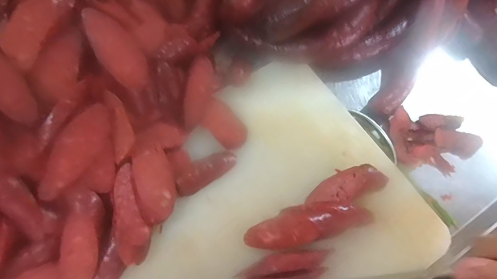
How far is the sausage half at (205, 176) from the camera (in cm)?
37.1
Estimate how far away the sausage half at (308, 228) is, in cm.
34.4
